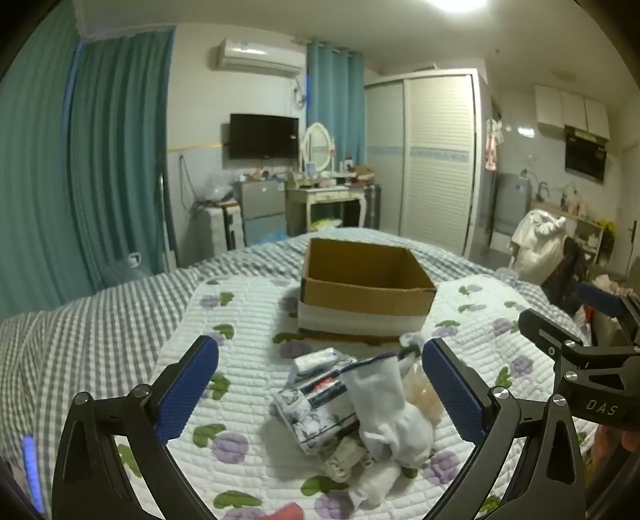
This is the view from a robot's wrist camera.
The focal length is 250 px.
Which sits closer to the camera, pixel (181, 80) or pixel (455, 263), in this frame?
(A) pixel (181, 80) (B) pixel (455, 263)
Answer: B
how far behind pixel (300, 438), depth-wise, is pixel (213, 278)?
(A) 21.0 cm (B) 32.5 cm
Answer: B
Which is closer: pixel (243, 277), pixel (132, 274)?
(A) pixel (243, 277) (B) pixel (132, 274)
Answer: A
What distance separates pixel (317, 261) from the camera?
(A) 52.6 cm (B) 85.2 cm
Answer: A
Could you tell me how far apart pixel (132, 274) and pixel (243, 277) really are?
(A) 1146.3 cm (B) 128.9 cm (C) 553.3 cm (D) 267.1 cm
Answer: B
